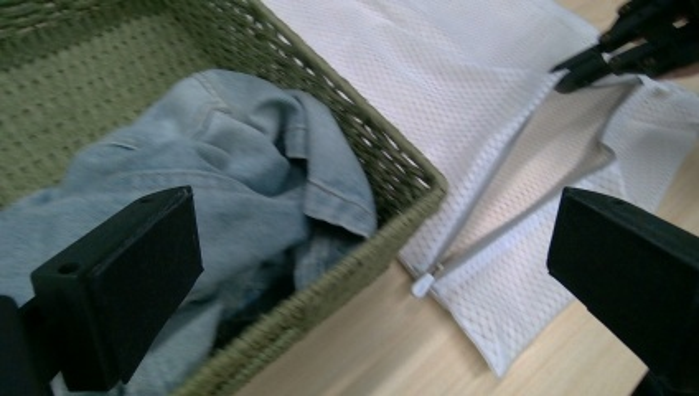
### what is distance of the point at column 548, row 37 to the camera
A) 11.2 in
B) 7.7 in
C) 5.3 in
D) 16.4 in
D) 16.4 in

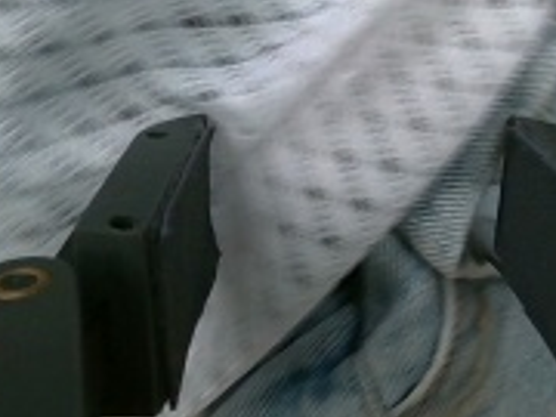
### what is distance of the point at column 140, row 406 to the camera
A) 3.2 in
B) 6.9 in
A) 3.2 in

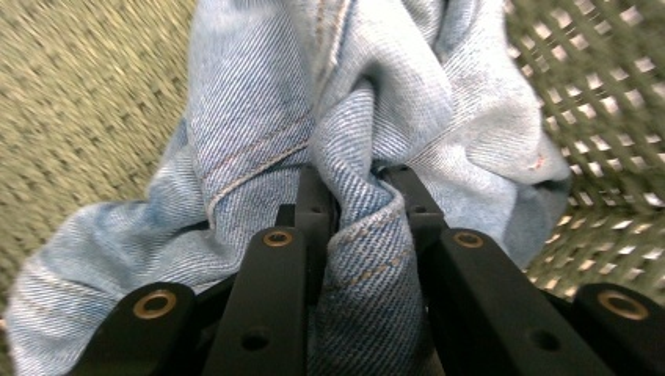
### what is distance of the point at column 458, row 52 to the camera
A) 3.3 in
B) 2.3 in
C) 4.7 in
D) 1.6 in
C) 4.7 in

